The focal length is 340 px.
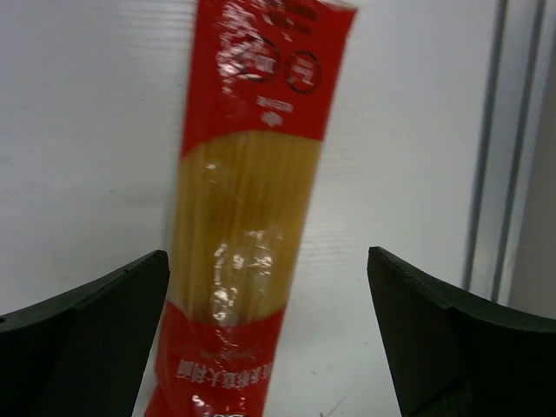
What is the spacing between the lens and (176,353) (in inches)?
7.93

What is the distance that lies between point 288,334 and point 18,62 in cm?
23.1

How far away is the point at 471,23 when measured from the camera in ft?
0.704

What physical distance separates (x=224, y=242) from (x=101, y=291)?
0.307 ft

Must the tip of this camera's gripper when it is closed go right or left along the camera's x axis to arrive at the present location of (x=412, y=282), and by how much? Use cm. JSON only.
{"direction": "right", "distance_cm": 4.4}

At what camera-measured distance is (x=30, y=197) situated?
193 millimetres

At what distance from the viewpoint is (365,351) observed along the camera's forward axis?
0.268 m

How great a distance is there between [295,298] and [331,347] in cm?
5.3

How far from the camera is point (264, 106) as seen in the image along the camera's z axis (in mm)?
174

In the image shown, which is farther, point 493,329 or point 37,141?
point 37,141

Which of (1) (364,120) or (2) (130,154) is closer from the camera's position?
(2) (130,154)

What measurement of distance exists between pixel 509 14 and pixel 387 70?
0.092 metres

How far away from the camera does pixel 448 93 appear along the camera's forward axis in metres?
0.224

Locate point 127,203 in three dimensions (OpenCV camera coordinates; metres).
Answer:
(-0.091, -0.004, 0.204)

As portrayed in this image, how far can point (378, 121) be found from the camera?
0.220 metres

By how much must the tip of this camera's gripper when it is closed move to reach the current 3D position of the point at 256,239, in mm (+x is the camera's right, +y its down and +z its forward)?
(-8, -3, 43)

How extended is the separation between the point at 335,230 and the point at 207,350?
0.111 meters

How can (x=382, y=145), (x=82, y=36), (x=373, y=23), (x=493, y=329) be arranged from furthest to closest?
(x=382, y=145), (x=373, y=23), (x=82, y=36), (x=493, y=329)

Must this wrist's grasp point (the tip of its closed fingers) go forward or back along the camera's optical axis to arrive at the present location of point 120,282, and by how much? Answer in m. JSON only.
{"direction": "back", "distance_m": 0.045}

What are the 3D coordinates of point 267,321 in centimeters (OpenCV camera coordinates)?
(-0.8, 6.6, 20.6)

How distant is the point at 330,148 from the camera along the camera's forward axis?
0.219 metres

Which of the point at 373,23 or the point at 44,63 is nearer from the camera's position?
the point at 44,63

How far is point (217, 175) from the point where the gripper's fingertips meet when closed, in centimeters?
5.5

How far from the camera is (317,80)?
0.594ft

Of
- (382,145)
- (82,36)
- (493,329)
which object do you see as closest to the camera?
(493,329)

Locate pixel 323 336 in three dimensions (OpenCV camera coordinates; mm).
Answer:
(33, 94, 256)

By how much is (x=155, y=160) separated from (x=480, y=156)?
220mm
